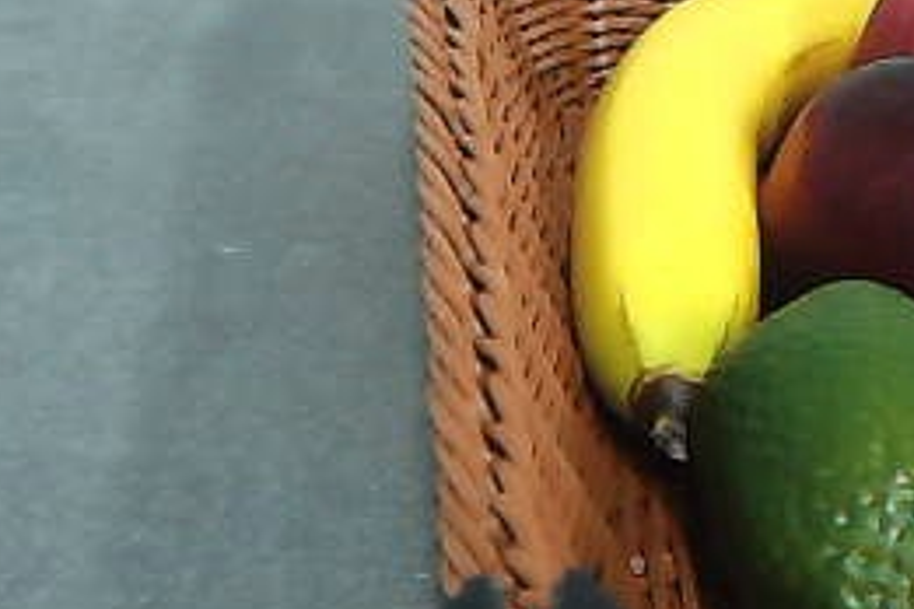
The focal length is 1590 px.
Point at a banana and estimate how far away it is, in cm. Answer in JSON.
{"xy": [663, 253], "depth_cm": 30.0}
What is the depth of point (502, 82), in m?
0.359
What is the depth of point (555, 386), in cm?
26.8
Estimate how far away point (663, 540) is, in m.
0.289
